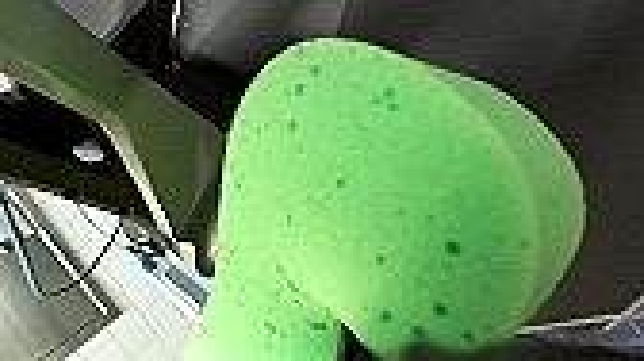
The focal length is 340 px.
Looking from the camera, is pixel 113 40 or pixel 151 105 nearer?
pixel 151 105

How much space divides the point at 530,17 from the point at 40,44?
218mm

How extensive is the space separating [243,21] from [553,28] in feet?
0.735

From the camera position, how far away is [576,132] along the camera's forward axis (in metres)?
0.171

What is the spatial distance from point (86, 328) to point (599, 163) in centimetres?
105.3

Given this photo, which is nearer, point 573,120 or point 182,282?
point 573,120

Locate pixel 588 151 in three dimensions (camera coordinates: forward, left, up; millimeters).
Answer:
(171, -142, 16)

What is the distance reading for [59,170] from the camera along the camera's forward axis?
0.174 meters

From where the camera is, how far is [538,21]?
16.3 cm

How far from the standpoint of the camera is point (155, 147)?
17.8cm

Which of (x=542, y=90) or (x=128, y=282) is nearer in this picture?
(x=542, y=90)

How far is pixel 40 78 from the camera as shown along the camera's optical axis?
0.133m

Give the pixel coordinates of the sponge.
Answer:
(385, 193)

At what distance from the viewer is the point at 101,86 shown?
0.149 metres

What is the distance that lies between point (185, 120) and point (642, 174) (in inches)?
9.33

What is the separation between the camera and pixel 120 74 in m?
0.153

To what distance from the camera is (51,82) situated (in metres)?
0.136

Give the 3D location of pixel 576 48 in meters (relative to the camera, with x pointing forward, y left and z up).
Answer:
(0.158, -0.126, 0.065)
